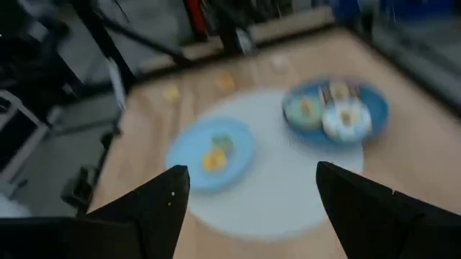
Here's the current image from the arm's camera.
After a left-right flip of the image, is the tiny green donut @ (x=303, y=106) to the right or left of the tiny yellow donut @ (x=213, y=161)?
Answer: Left.
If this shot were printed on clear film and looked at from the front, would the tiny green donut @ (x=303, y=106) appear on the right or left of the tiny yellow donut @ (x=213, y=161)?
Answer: Right.
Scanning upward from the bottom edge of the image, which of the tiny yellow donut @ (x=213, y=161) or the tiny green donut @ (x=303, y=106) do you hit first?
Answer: The tiny yellow donut.
